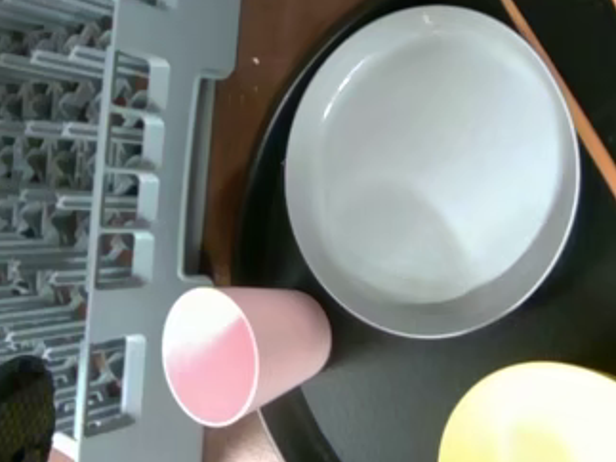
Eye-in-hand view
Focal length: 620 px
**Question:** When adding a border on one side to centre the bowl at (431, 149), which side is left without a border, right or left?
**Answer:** Left.

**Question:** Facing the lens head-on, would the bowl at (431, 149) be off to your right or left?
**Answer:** Left.

